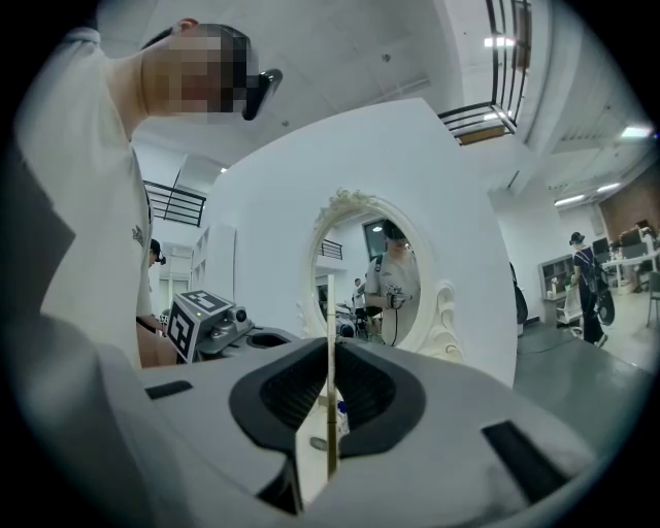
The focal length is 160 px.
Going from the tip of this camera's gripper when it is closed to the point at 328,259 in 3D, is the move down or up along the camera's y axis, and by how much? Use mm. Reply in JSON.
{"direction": "up", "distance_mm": 58}

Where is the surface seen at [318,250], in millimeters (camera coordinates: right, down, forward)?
(-57, -47, 713)

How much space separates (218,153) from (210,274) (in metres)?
4.434

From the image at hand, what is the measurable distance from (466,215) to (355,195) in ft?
1.291

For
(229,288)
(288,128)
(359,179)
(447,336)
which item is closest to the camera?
(447,336)

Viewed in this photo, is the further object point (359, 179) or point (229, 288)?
point (229, 288)

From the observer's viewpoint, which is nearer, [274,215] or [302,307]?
[302,307]

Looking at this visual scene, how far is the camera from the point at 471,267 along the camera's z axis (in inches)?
14.33

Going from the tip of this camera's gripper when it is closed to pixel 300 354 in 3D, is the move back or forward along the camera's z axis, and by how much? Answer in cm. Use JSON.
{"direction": "back", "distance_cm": 2.4}

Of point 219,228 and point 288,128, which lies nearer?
point 219,228

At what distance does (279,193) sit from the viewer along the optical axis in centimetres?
97.6

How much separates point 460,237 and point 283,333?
1.729ft

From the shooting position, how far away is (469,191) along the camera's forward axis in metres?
0.383

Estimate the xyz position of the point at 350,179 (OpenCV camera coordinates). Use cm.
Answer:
(8.8, -36.0, 64.7)

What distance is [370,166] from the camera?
59.1 cm

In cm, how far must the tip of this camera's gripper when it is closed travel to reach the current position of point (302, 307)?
61.8

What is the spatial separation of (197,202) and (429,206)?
4592mm

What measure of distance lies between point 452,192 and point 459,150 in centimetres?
20.0

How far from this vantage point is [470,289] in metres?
0.357

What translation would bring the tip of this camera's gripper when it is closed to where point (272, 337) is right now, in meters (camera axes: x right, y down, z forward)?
(-0.073, 0.055, 0.089)

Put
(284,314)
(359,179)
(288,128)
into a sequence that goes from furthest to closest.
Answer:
1. (288,128)
2. (284,314)
3. (359,179)

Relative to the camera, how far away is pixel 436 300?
0.387 metres

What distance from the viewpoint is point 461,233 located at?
1.274 ft

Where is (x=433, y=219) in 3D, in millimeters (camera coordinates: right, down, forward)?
(329, -131, 435)

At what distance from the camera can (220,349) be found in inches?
5.42

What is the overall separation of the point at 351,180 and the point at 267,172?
875 mm

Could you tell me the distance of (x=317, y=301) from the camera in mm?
701
